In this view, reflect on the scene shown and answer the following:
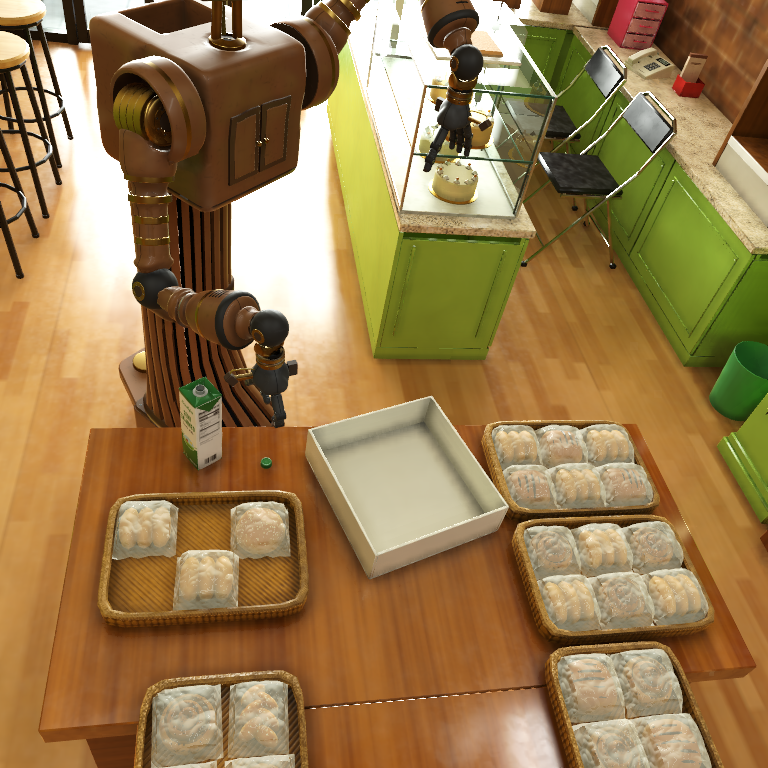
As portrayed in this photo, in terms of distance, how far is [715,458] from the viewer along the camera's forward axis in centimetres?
302.9

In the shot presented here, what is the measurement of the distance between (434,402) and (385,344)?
1283mm

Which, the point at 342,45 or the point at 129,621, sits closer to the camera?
the point at 129,621

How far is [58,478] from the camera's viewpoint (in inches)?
97.10

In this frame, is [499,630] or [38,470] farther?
[38,470]

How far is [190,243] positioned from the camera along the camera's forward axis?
6.389ft

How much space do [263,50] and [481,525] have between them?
3.749ft

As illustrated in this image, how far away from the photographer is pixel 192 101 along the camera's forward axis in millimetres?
1412

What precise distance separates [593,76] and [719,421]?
6.664ft

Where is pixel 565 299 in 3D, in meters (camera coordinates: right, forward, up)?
(0.919, 3.645, 0.428)

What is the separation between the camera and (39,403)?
267.4 cm

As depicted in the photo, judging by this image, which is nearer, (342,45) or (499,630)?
(499,630)

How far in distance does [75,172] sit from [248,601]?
3.05 m

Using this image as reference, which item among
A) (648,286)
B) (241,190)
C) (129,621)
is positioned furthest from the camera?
(648,286)

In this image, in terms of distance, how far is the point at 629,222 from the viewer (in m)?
3.87

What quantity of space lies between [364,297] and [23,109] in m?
2.40

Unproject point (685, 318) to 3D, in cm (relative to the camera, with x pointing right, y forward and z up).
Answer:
(142.1, 339.3, 30.9)

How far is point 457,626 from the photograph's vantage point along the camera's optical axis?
1508mm

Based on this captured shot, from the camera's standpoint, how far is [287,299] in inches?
130.16

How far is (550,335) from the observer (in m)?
3.42

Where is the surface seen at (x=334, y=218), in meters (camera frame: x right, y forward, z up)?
(-0.263, 3.823, 0.879)

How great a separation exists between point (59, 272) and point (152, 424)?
3.979ft

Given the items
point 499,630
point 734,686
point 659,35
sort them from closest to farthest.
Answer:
point 499,630 < point 734,686 < point 659,35
